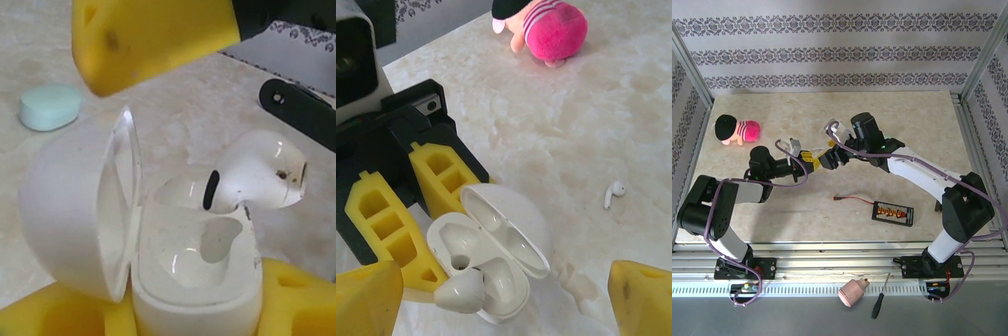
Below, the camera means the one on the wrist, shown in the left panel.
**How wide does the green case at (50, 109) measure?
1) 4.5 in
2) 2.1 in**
2)

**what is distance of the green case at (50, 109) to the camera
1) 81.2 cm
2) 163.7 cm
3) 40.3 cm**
3)

